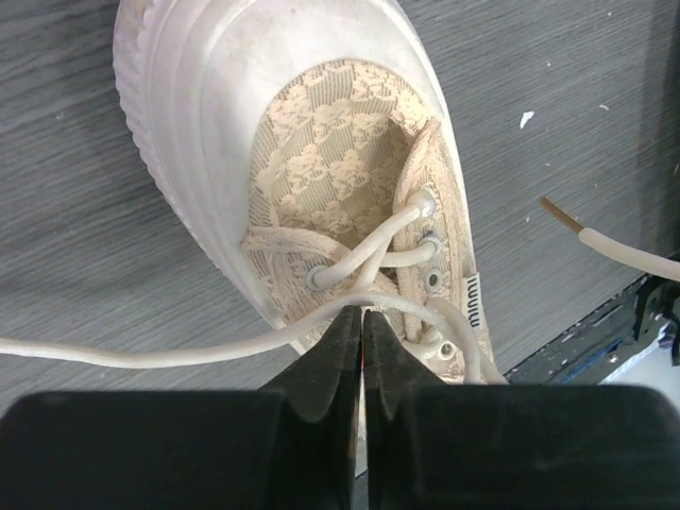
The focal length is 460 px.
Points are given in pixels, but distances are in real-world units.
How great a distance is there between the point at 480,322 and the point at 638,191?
8.49 inches

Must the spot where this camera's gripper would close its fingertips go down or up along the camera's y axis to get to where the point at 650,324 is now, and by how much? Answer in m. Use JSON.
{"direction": "down", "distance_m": 0.047}

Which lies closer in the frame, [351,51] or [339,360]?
[339,360]

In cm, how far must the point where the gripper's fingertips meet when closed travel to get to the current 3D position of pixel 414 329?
2.8

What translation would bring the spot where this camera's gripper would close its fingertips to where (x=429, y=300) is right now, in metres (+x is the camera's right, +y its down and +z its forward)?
(0.026, -0.002, 0.017)

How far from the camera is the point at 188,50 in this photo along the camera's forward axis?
10.3 cm

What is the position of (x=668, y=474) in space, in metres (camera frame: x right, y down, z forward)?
(0.022, 0.014, 0.028)

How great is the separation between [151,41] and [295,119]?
0.122 ft

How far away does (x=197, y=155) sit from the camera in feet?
0.372

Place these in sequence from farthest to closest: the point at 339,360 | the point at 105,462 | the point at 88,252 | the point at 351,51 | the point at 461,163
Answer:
the point at 461,163
the point at 88,252
the point at 351,51
the point at 339,360
the point at 105,462

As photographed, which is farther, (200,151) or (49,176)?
(49,176)

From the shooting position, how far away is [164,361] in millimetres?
168

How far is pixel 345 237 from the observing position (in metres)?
0.158

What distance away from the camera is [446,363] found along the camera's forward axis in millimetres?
178

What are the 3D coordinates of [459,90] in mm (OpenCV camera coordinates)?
(53, -73, 200)

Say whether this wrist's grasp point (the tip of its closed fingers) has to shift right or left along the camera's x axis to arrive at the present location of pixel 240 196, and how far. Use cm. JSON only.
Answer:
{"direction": "left", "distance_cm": 3.2}

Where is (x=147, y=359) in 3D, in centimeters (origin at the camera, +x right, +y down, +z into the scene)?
(-6.8, 3.7, 16.7)

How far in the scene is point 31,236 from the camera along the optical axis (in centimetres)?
14.7

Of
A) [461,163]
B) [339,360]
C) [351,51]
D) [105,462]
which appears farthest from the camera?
[461,163]

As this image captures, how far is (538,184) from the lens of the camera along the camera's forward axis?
0.256 m

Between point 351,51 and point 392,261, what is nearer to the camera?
point 351,51

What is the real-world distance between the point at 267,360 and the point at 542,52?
0.644 feet

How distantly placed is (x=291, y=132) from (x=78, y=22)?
66 millimetres

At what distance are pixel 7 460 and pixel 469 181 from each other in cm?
22.1

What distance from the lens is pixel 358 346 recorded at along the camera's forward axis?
0.114 meters

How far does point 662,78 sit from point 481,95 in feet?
0.495

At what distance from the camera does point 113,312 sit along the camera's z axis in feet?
0.561
